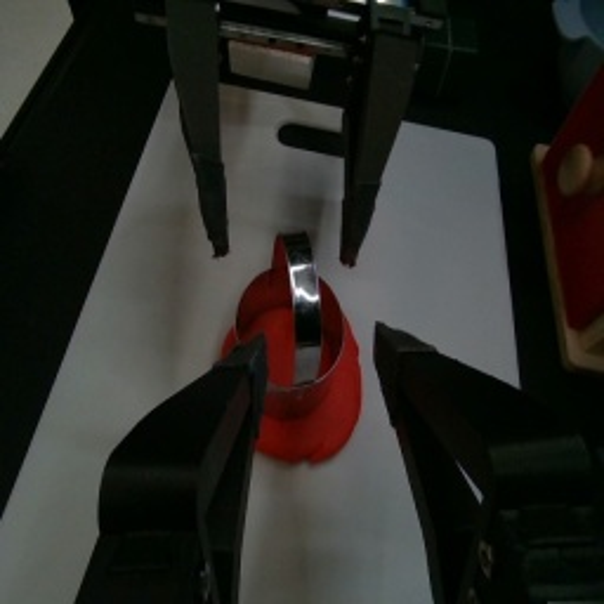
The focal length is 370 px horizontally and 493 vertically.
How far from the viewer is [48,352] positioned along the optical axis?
8.57 inches

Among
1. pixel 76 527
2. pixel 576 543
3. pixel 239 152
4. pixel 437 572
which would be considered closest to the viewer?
pixel 576 543

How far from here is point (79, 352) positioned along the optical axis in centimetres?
21.9

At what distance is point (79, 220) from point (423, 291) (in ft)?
0.80

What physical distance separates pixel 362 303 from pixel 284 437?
0.09 m

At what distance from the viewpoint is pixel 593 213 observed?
23.1 cm

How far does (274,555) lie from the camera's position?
184 mm

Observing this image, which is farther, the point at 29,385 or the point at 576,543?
the point at 29,385

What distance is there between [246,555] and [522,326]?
0.675 feet

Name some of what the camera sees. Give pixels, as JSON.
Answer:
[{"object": "cutter", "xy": [303, 317]}]

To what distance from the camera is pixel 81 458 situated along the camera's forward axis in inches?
7.71

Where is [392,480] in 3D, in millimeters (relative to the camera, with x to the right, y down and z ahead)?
(51, 73, 202)

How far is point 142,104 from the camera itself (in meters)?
0.31

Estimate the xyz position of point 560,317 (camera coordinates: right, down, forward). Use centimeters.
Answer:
(17.4, 0.7, 24.5)

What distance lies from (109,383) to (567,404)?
0.28 m

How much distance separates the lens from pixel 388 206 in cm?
28.2

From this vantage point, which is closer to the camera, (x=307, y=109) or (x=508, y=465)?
(x=508, y=465)

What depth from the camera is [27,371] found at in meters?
0.21
